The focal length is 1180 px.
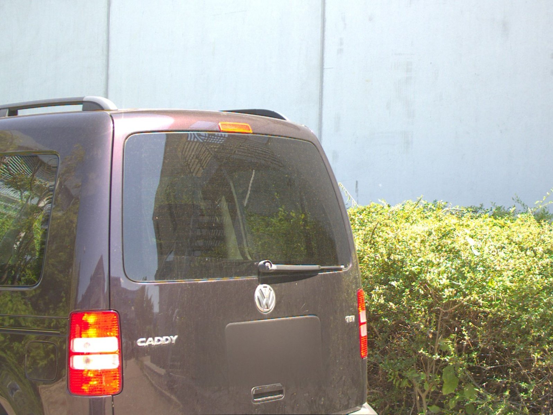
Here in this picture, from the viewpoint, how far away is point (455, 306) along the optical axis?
579 cm

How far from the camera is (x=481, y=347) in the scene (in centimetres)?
571

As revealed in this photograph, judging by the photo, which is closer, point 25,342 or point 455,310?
point 25,342

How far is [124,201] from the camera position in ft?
14.1

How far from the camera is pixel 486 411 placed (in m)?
5.60

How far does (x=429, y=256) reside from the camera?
6.08 metres

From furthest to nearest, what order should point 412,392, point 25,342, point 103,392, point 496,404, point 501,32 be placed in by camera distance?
point 501,32
point 412,392
point 496,404
point 25,342
point 103,392

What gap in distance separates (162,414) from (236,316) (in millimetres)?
514

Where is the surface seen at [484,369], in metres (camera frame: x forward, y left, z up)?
(6.63, -1.16, -0.90)

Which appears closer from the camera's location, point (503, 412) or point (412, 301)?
point (503, 412)

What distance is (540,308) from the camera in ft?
18.2

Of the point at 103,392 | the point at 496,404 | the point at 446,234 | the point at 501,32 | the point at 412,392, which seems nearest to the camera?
the point at 103,392

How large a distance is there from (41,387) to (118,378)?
31cm

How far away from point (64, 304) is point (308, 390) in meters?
1.09

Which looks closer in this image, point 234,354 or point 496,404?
point 234,354

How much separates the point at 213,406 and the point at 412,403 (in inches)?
73.6

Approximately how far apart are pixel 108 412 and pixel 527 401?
2358 millimetres

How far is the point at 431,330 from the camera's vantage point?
585 cm

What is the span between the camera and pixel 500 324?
577cm

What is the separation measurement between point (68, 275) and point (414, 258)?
89.9 inches

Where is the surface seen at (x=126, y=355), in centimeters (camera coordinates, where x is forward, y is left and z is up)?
(428, 54, -53)

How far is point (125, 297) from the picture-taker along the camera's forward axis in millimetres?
4270

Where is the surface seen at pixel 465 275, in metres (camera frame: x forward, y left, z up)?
(5.82, -0.93, -0.33)
